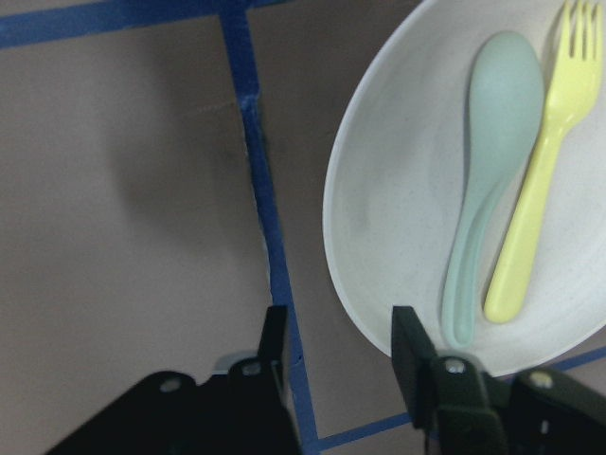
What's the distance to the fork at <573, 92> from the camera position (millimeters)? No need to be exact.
194mm
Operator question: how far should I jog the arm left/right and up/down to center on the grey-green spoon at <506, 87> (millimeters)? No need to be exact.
72mm right, 90mm up
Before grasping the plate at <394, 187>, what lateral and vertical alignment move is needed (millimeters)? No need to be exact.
27mm right, 45mm up
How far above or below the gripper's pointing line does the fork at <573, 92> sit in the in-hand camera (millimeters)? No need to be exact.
88mm up
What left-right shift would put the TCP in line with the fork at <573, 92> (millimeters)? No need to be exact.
103mm right
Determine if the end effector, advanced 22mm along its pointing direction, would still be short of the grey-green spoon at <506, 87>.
yes
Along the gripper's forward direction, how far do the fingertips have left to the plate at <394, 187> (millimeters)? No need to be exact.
64mm
